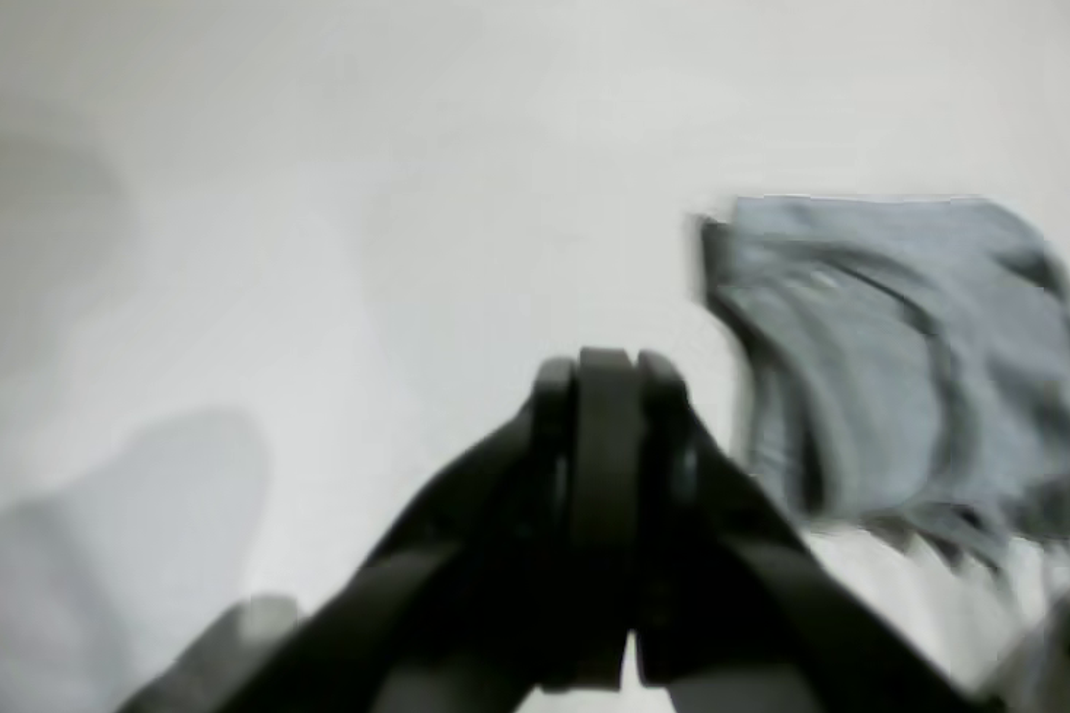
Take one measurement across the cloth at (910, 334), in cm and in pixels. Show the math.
Physical size ≈ 20.0 cm
Edges: (879, 202), (962, 552)
Size in pixels = √((962 - 879)² + (552 - 202)²) = 360 px
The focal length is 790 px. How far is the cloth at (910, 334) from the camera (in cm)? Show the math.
Depth = focal length × physical size / size in pixels = 790 × 20.0 / 360 = 43.9 cm
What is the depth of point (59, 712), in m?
0.21
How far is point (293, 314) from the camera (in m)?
0.26
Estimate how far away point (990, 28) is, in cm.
56.1
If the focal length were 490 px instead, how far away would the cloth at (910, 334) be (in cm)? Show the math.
Depth = focal length × physical size / size in pixels = 490 × 20.0 / 360 = 27.2 cm
